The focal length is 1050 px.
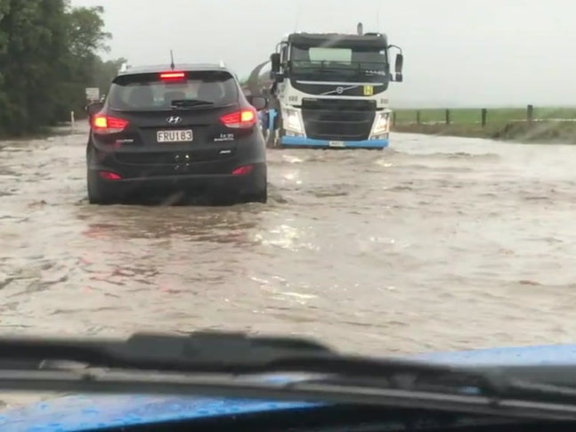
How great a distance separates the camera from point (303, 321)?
534 cm

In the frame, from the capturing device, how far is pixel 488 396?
1.68 m

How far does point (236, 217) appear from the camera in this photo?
933 centimetres

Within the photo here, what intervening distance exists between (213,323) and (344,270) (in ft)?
5.76

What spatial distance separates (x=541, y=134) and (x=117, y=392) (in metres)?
32.9

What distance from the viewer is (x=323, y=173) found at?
15.7m

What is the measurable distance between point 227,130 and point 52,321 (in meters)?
4.43

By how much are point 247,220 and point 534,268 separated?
118 inches

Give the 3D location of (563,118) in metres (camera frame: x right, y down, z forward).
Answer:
(9.87, -3.52, 38.14)

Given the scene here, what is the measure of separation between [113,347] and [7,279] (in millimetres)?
4983

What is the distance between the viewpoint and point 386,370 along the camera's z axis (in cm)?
171

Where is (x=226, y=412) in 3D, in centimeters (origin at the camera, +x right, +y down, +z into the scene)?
(-11, 34, 183)

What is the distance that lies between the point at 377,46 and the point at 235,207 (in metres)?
12.3

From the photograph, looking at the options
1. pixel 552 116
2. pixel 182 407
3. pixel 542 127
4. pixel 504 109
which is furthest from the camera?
pixel 504 109

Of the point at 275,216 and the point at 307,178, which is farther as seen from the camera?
the point at 307,178

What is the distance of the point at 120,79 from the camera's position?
9.57 meters

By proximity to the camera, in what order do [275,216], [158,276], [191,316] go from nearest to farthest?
1. [191,316]
2. [158,276]
3. [275,216]

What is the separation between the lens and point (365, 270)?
22.5ft

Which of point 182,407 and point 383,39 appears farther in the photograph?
point 383,39

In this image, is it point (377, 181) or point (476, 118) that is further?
point (476, 118)

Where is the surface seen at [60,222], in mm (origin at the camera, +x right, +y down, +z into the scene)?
(-1995, 55, 9201)

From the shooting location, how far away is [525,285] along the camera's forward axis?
6.35 metres

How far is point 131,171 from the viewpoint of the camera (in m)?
9.51
